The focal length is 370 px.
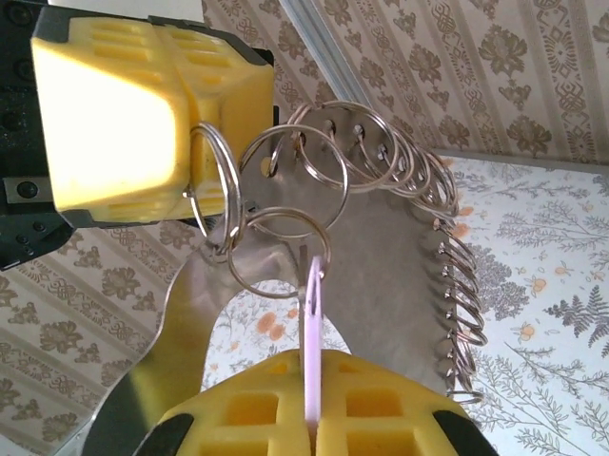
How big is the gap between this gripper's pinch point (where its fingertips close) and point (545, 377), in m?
0.339

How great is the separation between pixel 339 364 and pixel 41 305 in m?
0.750

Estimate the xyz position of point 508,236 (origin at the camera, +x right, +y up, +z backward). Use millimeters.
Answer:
(255, -11, -468)

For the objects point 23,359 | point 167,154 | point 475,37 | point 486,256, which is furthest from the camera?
point 23,359

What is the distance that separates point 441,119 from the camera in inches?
26.36

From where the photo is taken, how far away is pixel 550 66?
0.448 metres

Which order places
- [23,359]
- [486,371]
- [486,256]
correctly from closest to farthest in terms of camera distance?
[486,371] → [486,256] → [23,359]

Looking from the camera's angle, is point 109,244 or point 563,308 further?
point 109,244

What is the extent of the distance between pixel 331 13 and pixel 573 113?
0.441 metres

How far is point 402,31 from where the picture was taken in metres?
0.586

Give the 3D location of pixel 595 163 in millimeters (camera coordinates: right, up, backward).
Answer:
(387, 86, -494)

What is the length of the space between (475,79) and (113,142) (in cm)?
59.4

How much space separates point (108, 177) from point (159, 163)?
0.043 ft

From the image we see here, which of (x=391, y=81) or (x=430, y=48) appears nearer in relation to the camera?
(x=430, y=48)

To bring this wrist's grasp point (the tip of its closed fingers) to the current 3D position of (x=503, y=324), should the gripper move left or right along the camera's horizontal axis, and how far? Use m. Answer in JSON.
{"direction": "right", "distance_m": 0.207}

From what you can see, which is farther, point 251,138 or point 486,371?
point 486,371

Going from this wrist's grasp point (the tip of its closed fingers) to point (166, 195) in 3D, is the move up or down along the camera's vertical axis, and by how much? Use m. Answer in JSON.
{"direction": "up", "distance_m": 0.042}

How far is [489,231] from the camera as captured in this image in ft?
1.606

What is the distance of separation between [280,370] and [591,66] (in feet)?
1.678

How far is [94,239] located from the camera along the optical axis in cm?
66.1

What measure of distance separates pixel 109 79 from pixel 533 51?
53.0 cm

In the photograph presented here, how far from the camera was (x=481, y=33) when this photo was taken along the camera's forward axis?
48.4 centimetres

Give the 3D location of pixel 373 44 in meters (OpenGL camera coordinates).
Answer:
(0.118, 0.328, -0.659)

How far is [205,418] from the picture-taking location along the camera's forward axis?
6.2 centimetres

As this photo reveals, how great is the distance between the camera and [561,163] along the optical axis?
1.692 ft

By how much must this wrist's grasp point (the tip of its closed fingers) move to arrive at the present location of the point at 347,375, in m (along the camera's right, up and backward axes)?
(0.007, 0.005, 0.017)

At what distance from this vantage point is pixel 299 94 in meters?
0.765
